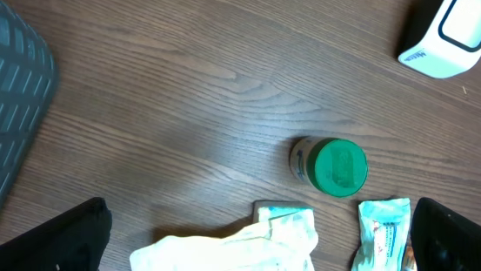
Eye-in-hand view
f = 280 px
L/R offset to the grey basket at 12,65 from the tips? 18.7cm to the left
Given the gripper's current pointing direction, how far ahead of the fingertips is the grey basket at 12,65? 14.5cm
